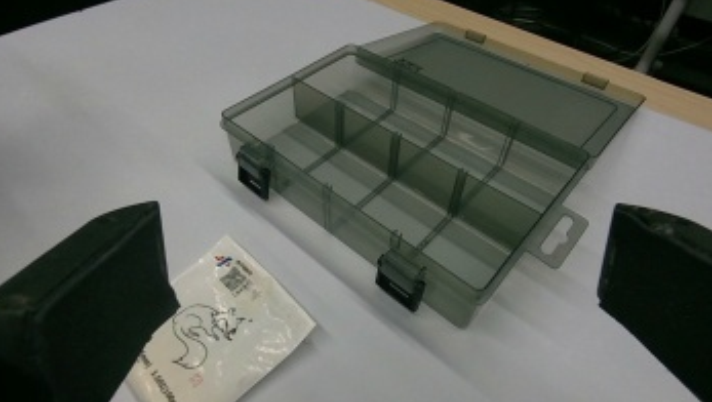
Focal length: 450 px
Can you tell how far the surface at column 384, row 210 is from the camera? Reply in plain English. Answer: 28.8 centimeters, roughly.
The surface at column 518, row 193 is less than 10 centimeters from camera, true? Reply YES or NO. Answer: NO
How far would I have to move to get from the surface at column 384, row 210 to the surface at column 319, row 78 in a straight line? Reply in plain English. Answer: The distance is about 12.1 centimeters.
